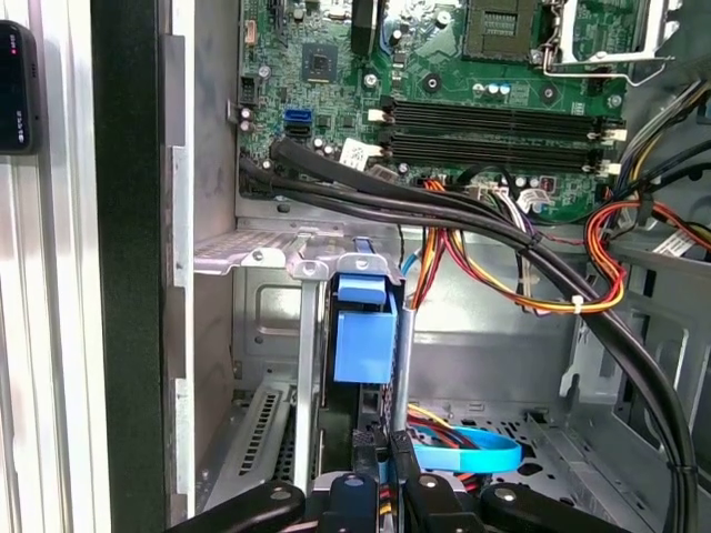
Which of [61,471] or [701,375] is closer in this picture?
[701,375]

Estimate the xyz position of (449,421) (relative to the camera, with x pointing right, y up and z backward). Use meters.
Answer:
(0.069, -0.110, -0.322)

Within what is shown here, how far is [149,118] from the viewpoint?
12.8 centimetres

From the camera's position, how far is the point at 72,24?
0.924 ft

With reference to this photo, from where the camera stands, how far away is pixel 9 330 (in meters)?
0.32

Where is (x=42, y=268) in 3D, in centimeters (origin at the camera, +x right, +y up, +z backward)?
(-22.3, 0.2, -30.9)

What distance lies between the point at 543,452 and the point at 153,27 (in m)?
0.31

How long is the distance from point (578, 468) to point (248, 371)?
23.0 centimetres

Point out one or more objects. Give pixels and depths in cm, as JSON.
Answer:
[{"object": "disk", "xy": [362, 345], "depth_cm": 15.8}]

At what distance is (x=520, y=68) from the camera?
0.28 m

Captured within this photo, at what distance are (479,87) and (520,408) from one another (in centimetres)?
23.4

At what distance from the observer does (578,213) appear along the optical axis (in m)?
0.29

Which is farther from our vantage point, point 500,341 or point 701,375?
point 500,341

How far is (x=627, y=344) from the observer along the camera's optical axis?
21.3 cm

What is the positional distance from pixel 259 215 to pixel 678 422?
25.8 cm

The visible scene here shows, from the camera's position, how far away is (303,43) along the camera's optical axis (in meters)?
0.27

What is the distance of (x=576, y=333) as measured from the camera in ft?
0.86

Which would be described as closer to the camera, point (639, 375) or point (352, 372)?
point (352, 372)
